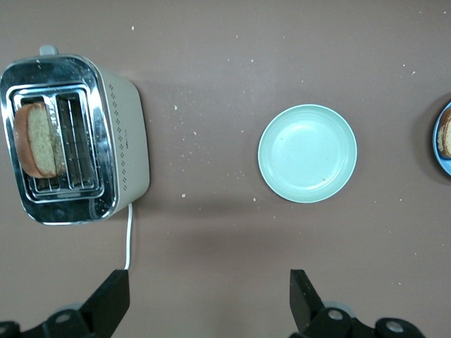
**Q: Based on the wrist camera image, which vertical direction must the end effector shift to point directly at the bread slice at column 38, row 146?**
up

**Quick one: lateral offset from the jaws to the blue plate at column 307, row 148 (centimetres)?**
right by 17

**gripper to the toaster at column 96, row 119: go left or go right?**
left

**What's the camera's distance to the bread slice at column 38, row 146 (centimetres)? Digits only.**
36

**Compute the depth of the toaster in camera coordinates. Answer in centimetres. Digits only.**
39

**What's the distance to the blue plate at column 307, row 148 from the camera position (centimetres)? Digits only.**
56

**By how much, and which way, is the bread slice at column 38, row 146 off to the side of the gripper (centimetres)?**
left by 24

